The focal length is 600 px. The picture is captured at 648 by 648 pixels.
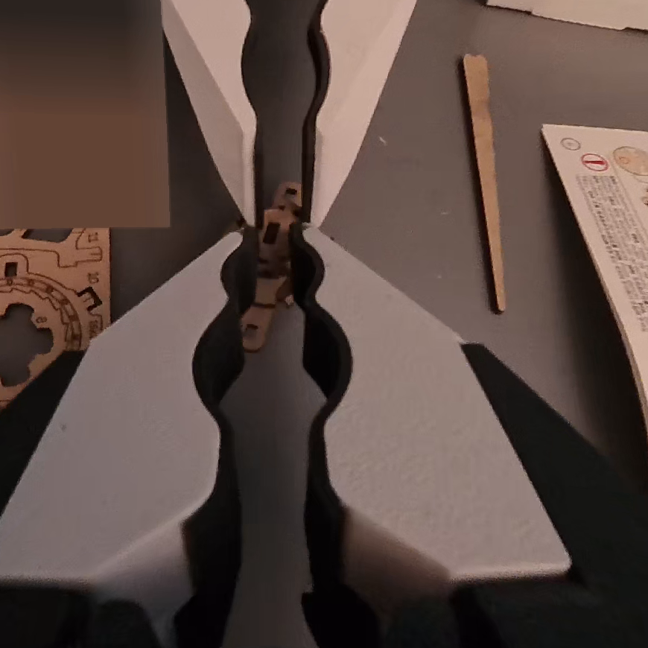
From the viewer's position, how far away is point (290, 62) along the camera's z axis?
0.699ft

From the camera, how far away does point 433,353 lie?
9.7 centimetres

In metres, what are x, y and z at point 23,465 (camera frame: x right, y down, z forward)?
(-0.039, 0.018, 0.075)

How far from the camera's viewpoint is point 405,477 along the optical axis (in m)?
0.077

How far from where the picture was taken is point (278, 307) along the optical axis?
174 mm

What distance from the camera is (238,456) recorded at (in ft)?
0.518

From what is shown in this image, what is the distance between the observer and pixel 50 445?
7.8cm

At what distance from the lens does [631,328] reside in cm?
17.3

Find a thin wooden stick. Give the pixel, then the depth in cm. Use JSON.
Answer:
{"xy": [484, 182], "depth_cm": 20.0}

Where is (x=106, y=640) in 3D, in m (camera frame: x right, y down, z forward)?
(-0.021, 0.030, 0.058)

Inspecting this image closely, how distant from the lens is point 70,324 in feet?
0.527
